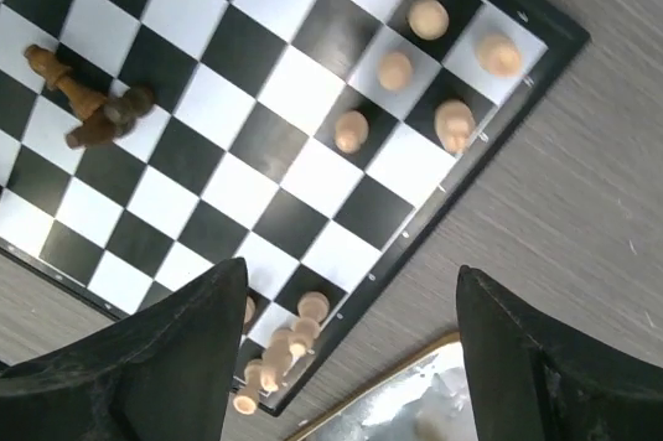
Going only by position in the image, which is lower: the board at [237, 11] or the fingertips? The fingertips are lower in the image.
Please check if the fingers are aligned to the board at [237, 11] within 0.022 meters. no
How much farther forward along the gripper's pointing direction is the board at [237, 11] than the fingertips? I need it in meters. Along the gripper's pointing direction, the board at [237, 11] lies ahead of the fingertips by 0.145 meters.
